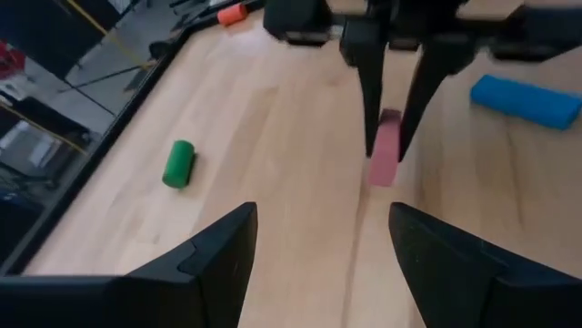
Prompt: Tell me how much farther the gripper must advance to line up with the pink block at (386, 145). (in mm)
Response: Around 77 mm to go.

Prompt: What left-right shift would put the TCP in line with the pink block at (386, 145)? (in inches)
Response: Around 1.8 in to the right.

